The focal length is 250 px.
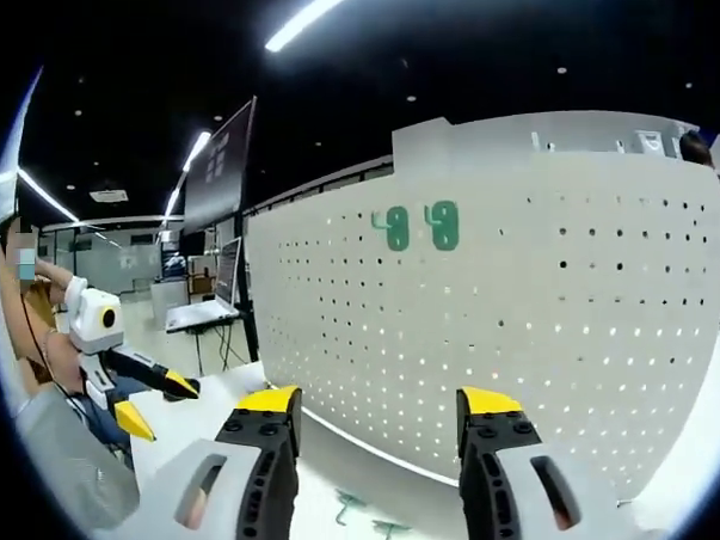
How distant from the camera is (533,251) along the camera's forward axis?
165 millimetres

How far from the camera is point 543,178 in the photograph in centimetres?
15.1

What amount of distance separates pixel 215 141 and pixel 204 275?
15.402 feet

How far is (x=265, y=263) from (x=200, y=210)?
0.574m

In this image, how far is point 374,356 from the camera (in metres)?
0.287

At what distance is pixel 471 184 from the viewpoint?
19.5 centimetres

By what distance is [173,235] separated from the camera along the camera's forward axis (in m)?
4.678

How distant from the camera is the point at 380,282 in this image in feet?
0.893

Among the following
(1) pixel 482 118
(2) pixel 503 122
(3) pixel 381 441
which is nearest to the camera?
(3) pixel 381 441

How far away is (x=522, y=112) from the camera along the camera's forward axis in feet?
6.490

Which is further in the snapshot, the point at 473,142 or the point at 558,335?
the point at 473,142

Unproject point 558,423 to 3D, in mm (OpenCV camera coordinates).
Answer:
(180, 142, 145)

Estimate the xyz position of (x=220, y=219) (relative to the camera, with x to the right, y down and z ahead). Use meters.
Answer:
(-0.424, -0.153, 0.671)

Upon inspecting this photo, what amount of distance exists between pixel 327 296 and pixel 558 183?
0.291 metres

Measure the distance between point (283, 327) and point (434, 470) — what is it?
332 millimetres

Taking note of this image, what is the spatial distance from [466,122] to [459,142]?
0.306 metres

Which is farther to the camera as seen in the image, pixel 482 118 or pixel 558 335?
pixel 482 118

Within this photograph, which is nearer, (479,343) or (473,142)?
(479,343)

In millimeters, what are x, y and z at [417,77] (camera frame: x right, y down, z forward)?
(520, -1866, 1866)

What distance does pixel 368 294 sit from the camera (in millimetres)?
284

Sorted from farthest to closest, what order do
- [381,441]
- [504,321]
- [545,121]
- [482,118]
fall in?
[482,118] > [545,121] > [381,441] > [504,321]

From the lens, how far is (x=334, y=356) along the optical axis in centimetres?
33.6

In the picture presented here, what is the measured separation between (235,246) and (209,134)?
2.609 metres
